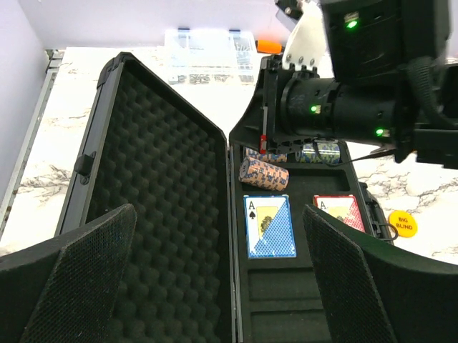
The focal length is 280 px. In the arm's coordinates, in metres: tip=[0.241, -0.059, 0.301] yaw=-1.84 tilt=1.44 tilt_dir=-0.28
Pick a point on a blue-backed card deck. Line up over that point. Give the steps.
Blue-backed card deck: pixel (269, 226)
Going straight down, the gripper lands at: (208, 289)
Error right in the image ≈ 0.081 m
Error up in the image ≈ 0.085 m
Image right, in the arm's axes = (cos(yaw), sin(yaw)) = (cos(-1.84), sin(-1.84)) = (-0.266, -0.964)
Image up, in the arm's axes = (-sin(yaw), cos(yaw)) = (0.964, -0.266)
Move = error right * image right + error up * image up = 0.081 * (-0.266, -0.964) + 0.085 * (0.964, -0.266) = (0.060, -0.101) m
Goal = tip + move = (0.241, -0.059) + (0.060, -0.101) = (0.301, -0.160) m
Length of the move = sqrt(0.060^2 + (-0.101)^2) = 0.117 m
Already lined up (within 0.02 m)? 0.117 >= 0.02, so no
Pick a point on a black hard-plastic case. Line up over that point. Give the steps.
Black hard-plastic case: pixel (104, 107)
Going straight down, the gripper lands at: (208, 289)
Error right in the image ≈ -0.114 m
Error up in the image ≈ 0.143 m
Image right, in the arm's axes = (cos(yaw), sin(yaw)) = (cos(-1.84), sin(-1.84)) = (-0.266, -0.964)
Image up, in the arm's axes = (-sin(yaw), cos(yaw)) = (0.964, -0.266)
Move = error right * image right + error up * image up = -0.114 * (-0.266, -0.964) + 0.143 * (0.964, -0.266) = (0.168, 0.072) m
Goal = tip + move = (0.241, -0.059) + (0.168, 0.072) = (0.409, 0.013) m
Length of the move = sqrt(0.168^2 + 0.072^2) = 0.183 m
Already lined up (within 0.02 m)? 0.183 >= 0.02, so no
